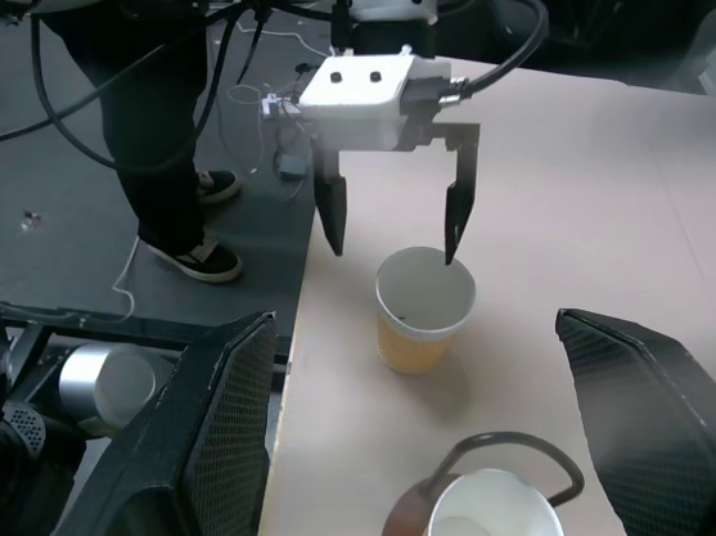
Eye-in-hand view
The camera is separated from point (62, 400) by 42.1 centimeters.
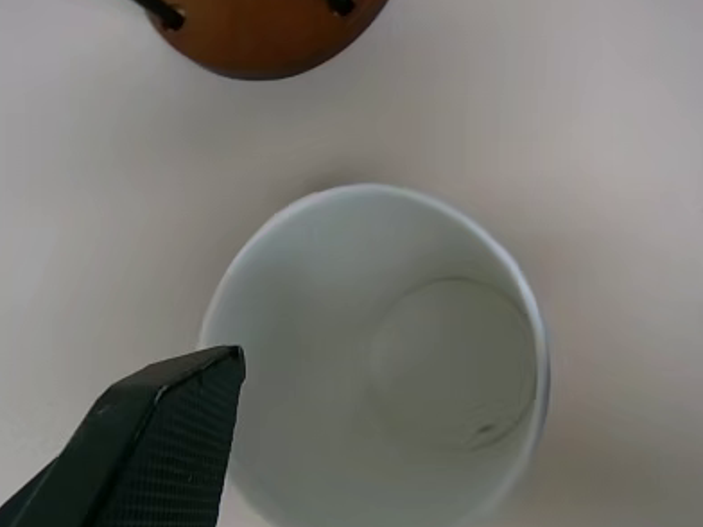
The camera is separated from point (275, 6) by 25.2 centimeters.
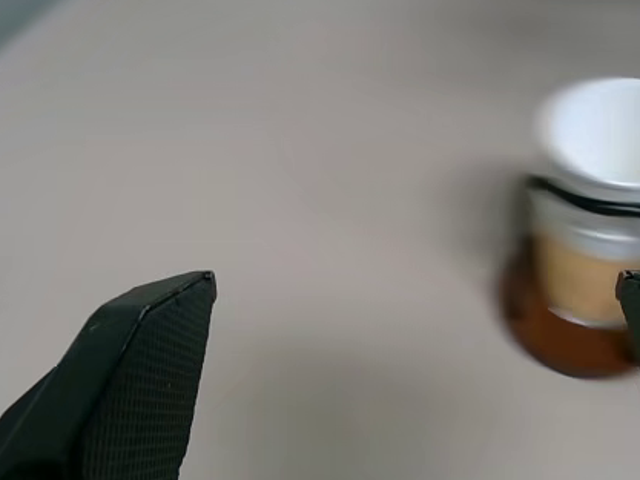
The camera is separated from point (639, 338) by 9.6 centimeters.
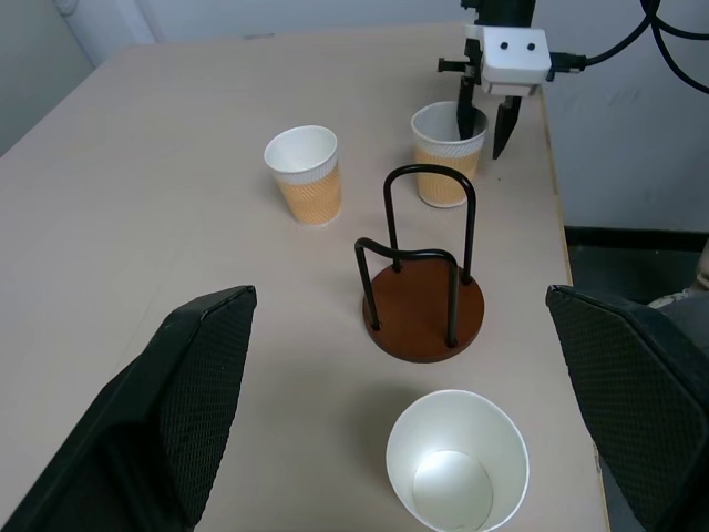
The camera is separated from point (500, 132) by 41.6 centimeters.
